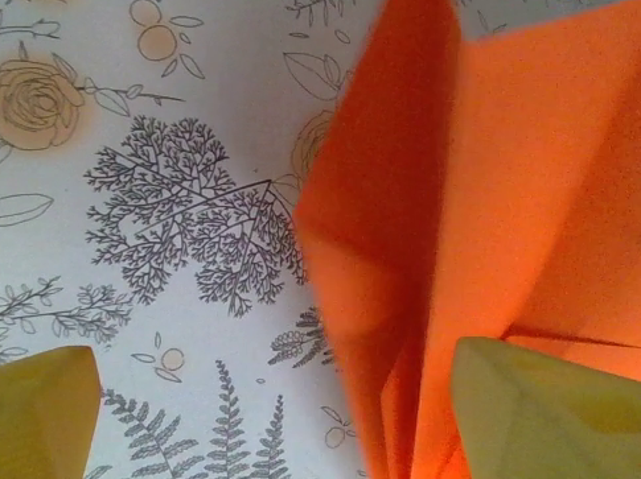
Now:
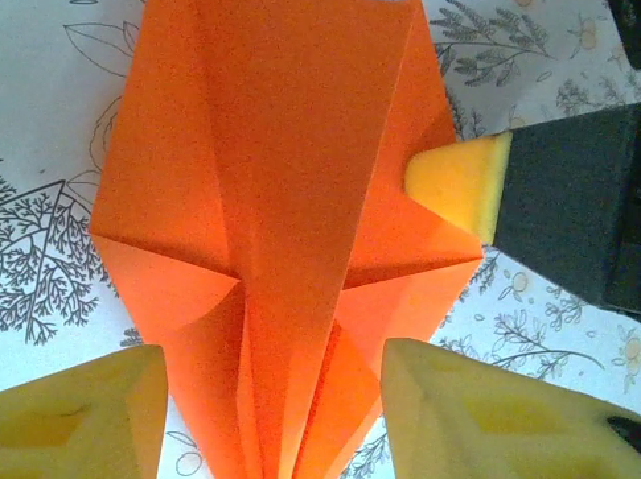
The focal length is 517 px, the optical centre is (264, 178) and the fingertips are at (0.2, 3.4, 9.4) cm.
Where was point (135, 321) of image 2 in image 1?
[314, 305]
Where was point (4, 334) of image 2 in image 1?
[214, 304]
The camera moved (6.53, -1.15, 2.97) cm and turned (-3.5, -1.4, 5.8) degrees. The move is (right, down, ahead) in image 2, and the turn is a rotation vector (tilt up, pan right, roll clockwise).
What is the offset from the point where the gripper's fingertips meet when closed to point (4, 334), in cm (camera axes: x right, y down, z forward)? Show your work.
Same point in image 1: (214, 304)
Lens distortion: small
With the camera's turn undone = (214, 304) rotated by (3.5, 1.4, -5.8) degrees = (238, 275)
Parallax in x = 238 − 4 = 234 px
Pixels from centre = 238 − 264 = -26 px
Depth = (focal length × move right − pixels from centre × move ahead) / parallax = (517 × 6.53 − (-26) × 2.97) / 234 = (3376.01 − (-77.22)) / 234 = 3453.23 / 234 = 14.8 cm
Right of the camera = (x − centre x) × depth / focal length = (4 − 264) × 14.8 / 517 = -7.4 cm
Down from the camera = (y − centre y) × depth / focal length = (334 − 178) × 14.8 / 517 = 4.5 cm
Offset = (right, down, depth) − fingertips = (-7.4, 4.5, 14.8) − (0.2, 3.4, 9.4) = (-7.6, 1.1, 5.4) cm
Would closing now pinch that exact spot? no
